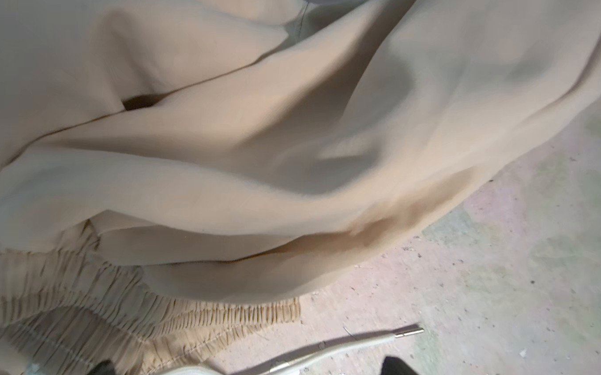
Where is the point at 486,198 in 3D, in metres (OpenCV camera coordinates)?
(0.127, 0.008, 0.237)

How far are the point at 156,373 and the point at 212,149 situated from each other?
5.36 inches

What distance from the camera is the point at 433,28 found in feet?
0.441

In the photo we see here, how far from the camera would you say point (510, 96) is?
124 mm

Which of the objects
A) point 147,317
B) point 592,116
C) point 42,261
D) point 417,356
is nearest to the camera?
point 42,261

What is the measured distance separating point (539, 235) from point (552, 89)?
15.5 centimetres

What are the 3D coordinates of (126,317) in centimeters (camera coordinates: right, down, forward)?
(-8.4, 5.9, 12.9)

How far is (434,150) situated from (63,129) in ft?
0.505

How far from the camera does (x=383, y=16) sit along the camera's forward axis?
14.9 centimetres

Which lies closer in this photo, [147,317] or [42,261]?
[42,261]

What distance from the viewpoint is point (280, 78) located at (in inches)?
5.46

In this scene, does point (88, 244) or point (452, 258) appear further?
point (452, 258)

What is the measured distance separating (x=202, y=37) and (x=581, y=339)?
11.97 inches

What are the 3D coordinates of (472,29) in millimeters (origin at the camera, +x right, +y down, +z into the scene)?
(66, -58, 134)

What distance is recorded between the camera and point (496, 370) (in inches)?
8.73

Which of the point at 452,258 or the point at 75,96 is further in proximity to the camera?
the point at 452,258

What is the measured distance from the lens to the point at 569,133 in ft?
0.853

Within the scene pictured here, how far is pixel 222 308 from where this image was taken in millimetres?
168

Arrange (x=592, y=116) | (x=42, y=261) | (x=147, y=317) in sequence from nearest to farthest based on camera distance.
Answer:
(x=42, y=261)
(x=147, y=317)
(x=592, y=116)

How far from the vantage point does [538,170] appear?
250 mm

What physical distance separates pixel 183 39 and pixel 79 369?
15.2 centimetres

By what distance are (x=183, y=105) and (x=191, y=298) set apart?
81mm

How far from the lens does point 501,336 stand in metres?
0.226
